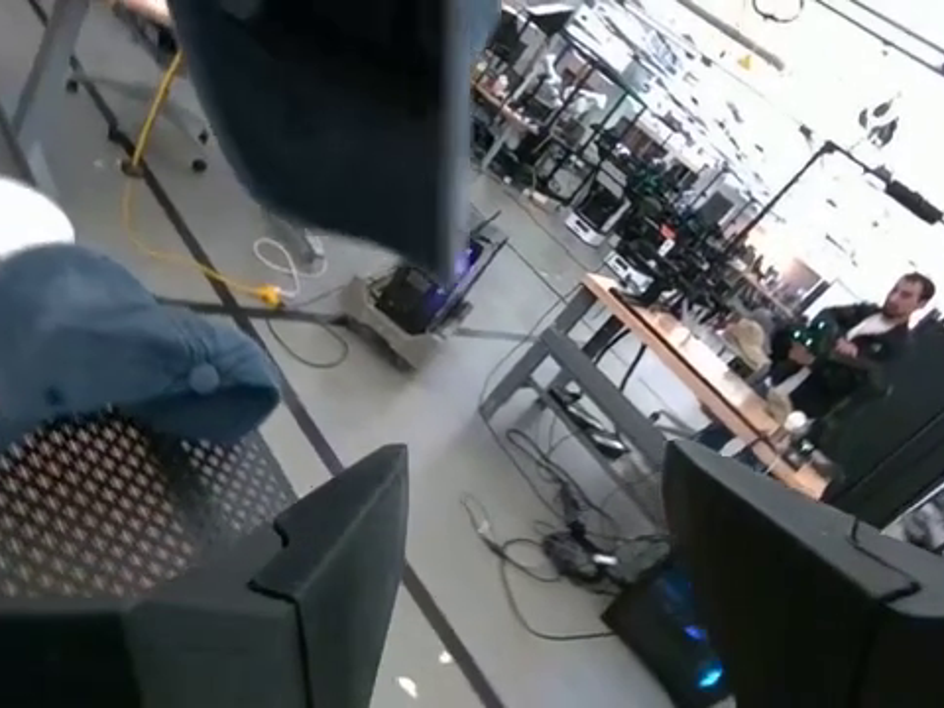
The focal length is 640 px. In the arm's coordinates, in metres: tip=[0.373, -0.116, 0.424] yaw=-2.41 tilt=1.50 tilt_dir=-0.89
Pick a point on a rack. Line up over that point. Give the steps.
Rack: pixel (75, 472)
Spot straight below the gripper: below the image
Offset right in the image ≈ -0.118 m
Offset up in the image ≈ 0.227 m
Image right, in the arm's axes = (cos(yaw), sin(yaw)) = (cos(-2.41), sin(-2.41)) = (-0.744, -0.668)
Image up, in the arm's axes = (-sin(yaw), cos(yaw)) = (0.668, -0.744)
Move = offset right × image right + offset up × image up = -0.118 × (-0.744, -0.668) + 0.227 × (0.668, -0.744) = (0.239, -0.090) m
Goal = tip + move = (0.373, -0.116) + (0.239, -0.090) = (0.612, -0.206) m
Distance to move = √(0.239² + (-0.090)²) = 0.255 m
Lined up before moving (within 0.02 m)? 0.255 ≥ 0.02, so no
